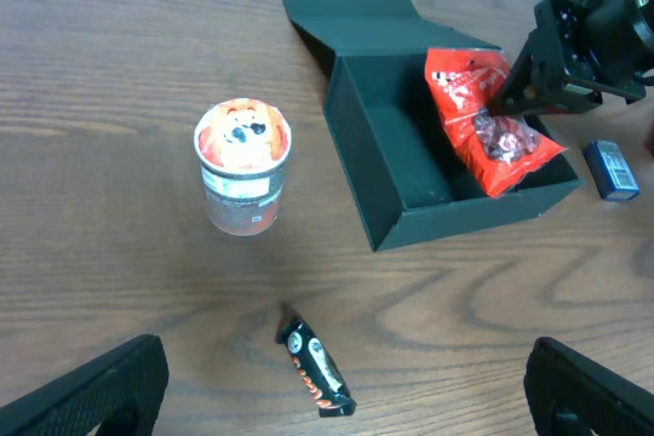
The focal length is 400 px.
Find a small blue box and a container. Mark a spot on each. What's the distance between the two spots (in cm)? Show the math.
Small blue box: pixel (615, 182), depth ≈ 46.9 cm
Container: pixel (241, 138), depth ≈ 29.1 cm
Difference across the image ≈ 40.3 cm
Depth difference = 46.9 − 29.1 = 17.8 cm
Total distance = √(difference across the image² + depth difference²) = √(40.3² + 17.8²) = 44.1 cm
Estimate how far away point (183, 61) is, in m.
0.439
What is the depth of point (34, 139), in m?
0.355
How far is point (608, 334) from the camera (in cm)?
39.3
